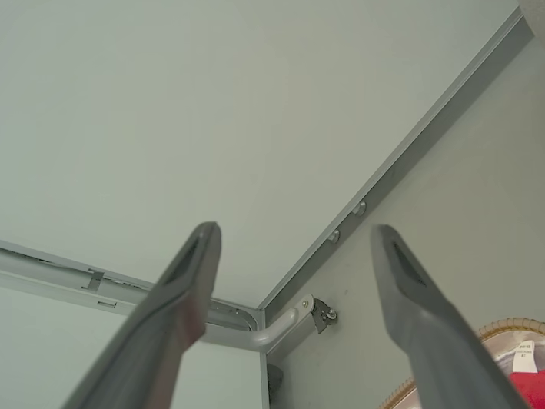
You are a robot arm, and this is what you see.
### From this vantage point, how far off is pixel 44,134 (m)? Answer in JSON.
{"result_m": 0.644}

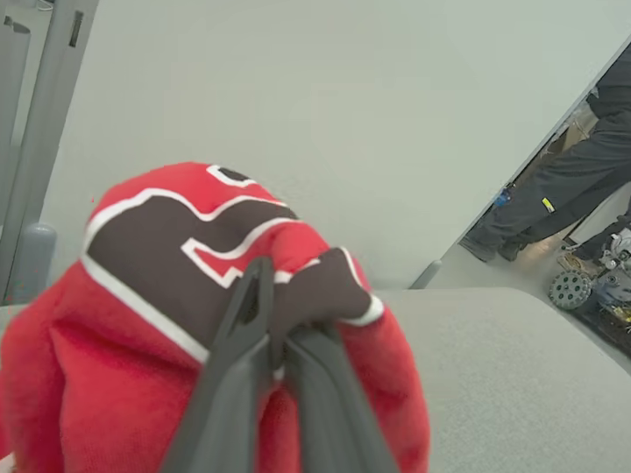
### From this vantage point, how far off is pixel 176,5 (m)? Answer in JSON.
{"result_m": 0.426}

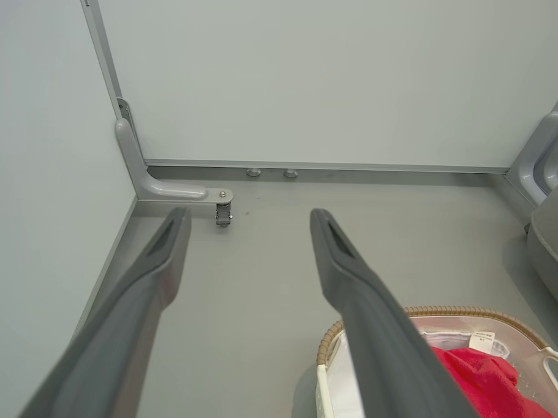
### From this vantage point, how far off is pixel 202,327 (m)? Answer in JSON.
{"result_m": 0.511}

